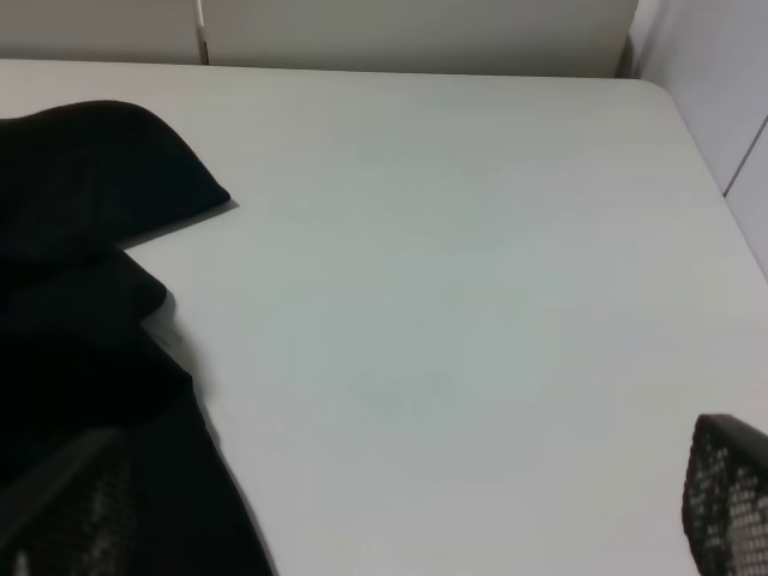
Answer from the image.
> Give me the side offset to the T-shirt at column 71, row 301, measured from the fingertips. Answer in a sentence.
To line the gripper up with the T-shirt at column 71, row 301, it needs to move 18.8 centimetres to the left.
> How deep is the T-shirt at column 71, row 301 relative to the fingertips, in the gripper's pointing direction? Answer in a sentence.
The along-axis distance from the fingertips to the T-shirt at column 71, row 301 works out to 32.5 centimetres.
